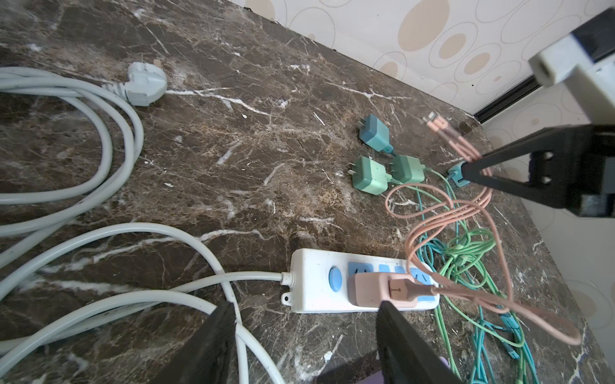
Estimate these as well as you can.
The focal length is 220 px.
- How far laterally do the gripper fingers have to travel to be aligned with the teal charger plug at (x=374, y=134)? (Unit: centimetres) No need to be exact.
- right by 11 centimetres
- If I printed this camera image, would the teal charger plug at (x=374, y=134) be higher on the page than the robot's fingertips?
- yes
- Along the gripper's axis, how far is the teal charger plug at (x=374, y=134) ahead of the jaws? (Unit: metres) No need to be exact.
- 0.28 metres
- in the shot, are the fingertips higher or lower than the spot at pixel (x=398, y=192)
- lower
